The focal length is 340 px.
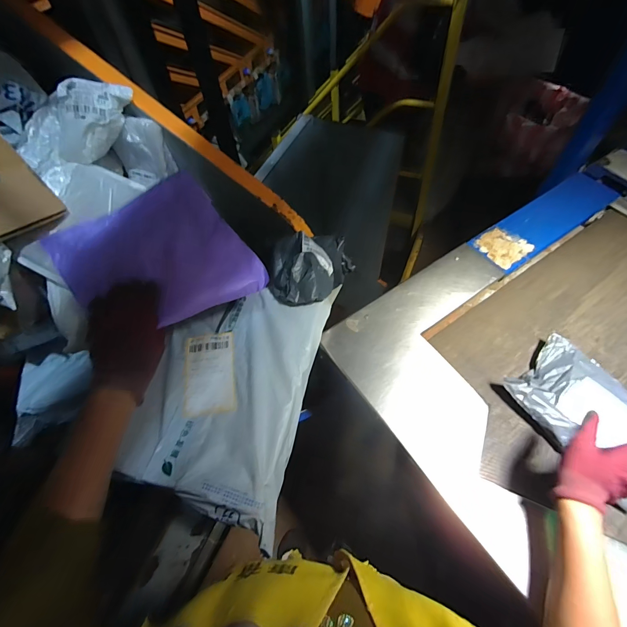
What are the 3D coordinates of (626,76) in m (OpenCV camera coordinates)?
(0.588, -0.445, 0.642)

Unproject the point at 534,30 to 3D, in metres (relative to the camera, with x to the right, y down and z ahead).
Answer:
(0.873, -1.121, 1.352)

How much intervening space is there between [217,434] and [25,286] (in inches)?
15.76

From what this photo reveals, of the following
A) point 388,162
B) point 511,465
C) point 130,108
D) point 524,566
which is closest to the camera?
point 524,566

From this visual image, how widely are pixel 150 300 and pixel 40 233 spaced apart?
0.23 meters

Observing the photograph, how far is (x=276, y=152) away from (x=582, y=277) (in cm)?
98.7

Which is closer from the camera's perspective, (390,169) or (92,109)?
(92,109)

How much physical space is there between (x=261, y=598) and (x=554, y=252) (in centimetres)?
82.2

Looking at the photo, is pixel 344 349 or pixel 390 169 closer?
pixel 344 349

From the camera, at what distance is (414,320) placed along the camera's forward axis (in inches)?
24.98

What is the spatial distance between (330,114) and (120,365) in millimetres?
2426

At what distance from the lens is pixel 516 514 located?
19.15 inches

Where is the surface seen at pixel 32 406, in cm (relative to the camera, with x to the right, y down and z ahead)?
(-51.5, 17.1, 62.7)

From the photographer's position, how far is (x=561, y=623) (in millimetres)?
360

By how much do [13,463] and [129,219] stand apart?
1.791ft

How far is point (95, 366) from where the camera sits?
432 mm

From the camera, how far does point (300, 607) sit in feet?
0.96

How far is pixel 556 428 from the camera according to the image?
0.52 metres

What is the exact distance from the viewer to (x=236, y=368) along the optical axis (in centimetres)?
52.0

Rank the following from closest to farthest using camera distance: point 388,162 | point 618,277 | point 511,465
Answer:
point 511,465
point 618,277
point 388,162

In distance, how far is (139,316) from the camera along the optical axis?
1.516 ft

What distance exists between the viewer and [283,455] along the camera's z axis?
0.48 meters

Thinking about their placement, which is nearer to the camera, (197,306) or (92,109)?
(197,306)
